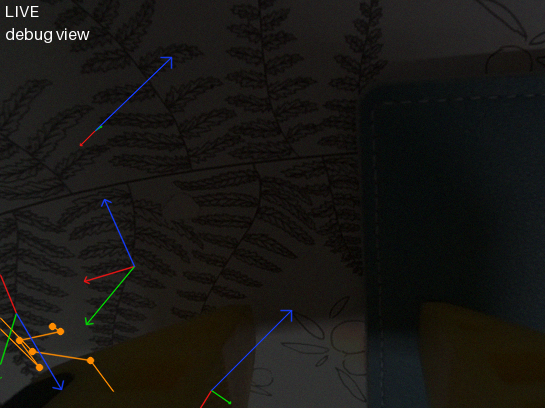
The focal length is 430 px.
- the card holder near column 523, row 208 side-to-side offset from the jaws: Right 1.5 inches
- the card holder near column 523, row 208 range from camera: 3.4 inches
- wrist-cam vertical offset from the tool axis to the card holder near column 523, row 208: Up 1.1 inches
